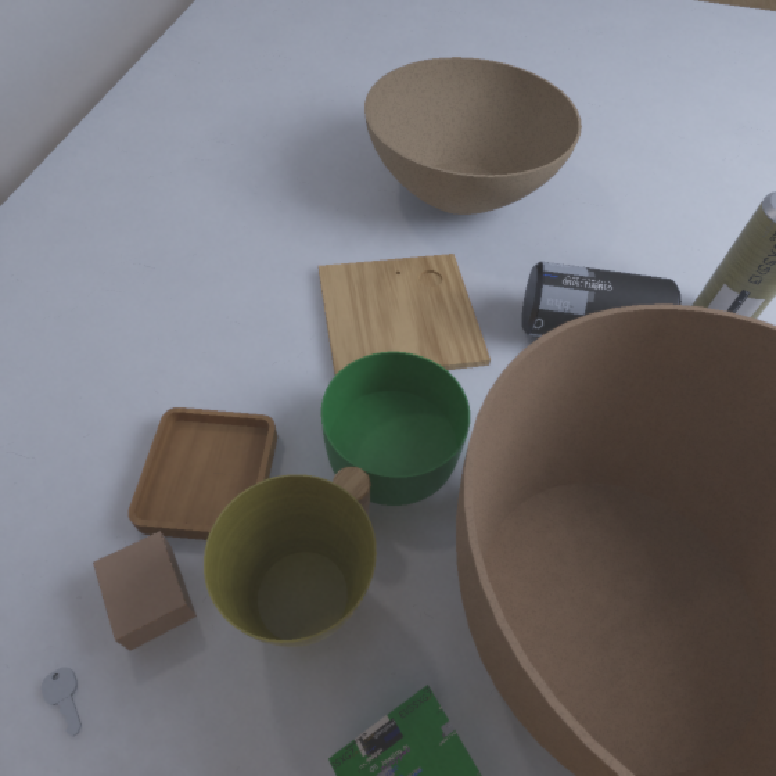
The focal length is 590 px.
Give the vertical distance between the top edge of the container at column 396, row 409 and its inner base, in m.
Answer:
0.049
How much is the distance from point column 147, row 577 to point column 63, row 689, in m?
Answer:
0.080
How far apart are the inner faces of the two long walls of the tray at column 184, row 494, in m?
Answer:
0.080
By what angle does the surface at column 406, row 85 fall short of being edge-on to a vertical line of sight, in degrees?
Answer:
19
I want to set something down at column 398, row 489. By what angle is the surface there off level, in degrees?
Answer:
88
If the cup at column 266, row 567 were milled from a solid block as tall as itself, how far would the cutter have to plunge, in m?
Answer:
0.086
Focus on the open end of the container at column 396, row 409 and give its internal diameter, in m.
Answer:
0.107
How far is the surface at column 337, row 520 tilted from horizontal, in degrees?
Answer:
79
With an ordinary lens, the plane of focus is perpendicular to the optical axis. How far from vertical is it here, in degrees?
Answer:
55
